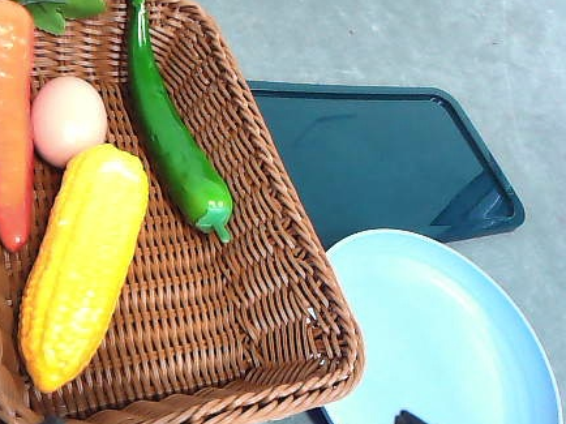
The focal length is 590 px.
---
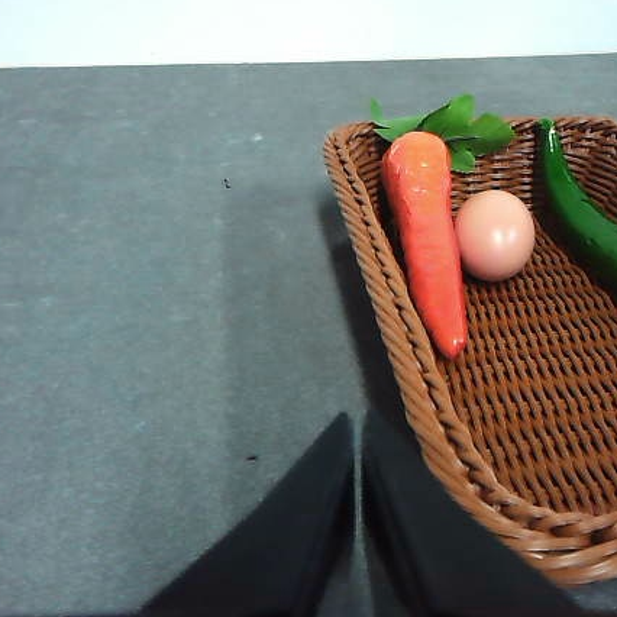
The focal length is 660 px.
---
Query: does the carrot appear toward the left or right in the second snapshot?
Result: Right
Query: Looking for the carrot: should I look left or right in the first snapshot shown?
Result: Left
